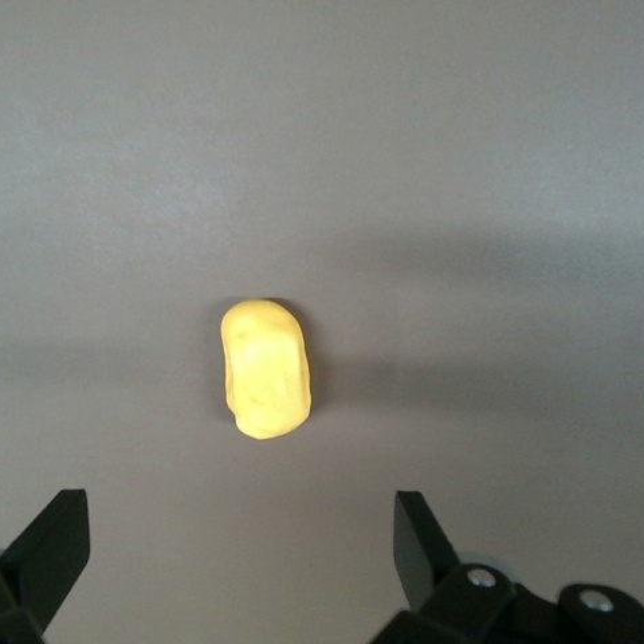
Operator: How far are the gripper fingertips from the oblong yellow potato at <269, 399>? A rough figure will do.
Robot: 6 in.
